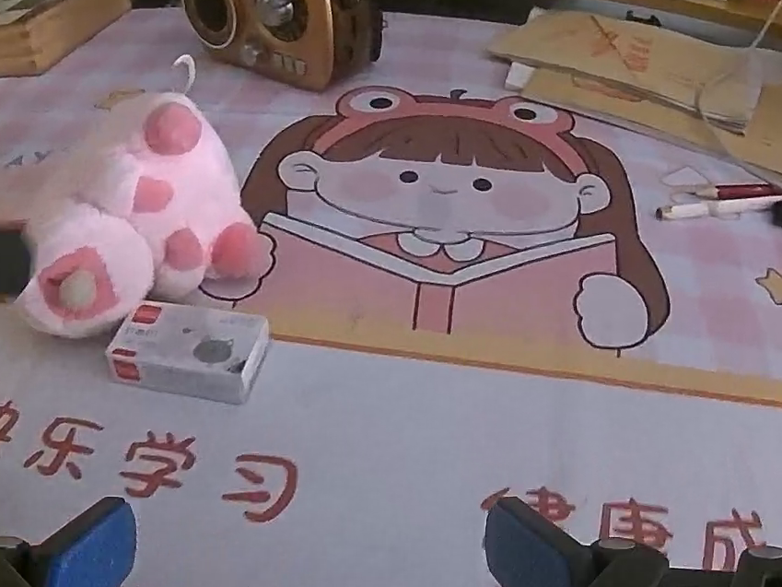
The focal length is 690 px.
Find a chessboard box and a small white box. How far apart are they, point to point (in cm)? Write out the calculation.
Chessboard box: at (28, 45), depth ≈ 44.8 cm
Small white box: at (176, 349), depth ≈ 23.9 cm
Difference across the image ≈ 27.5 cm
Depth difference = 44.8 - 23.9 = 20.9 cm
Straight-line distance = √(difference across the image² + depth difference²) = √(27.5² + 20.9²) = 34.5 cm
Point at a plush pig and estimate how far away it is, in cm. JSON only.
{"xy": [140, 216], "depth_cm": 24.1}
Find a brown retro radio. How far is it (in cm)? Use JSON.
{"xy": [278, 8], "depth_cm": 36.3}
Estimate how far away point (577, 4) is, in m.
0.474
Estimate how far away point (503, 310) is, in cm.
26.1
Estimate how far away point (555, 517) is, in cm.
19.9
